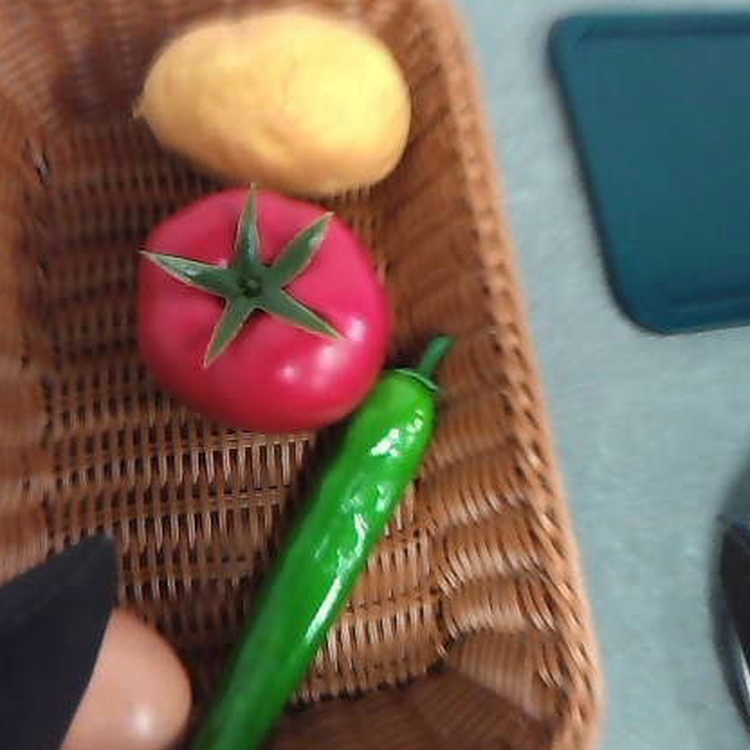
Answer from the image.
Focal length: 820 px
Query: Would a robot be mistaken if it reported that the red tomato near (x=283, y=377) appears right of the egg near (x=130, y=720) in the camera image?
Result: no
Query: Scanning the image from left to right, is the red tomato near (x=283, y=377) passed before the egg near (x=130, y=720)?
Result: no
Query: If the picture were flipped upside down, would the egg near (x=130, y=720) be above the red tomato near (x=283, y=377)?
Result: yes
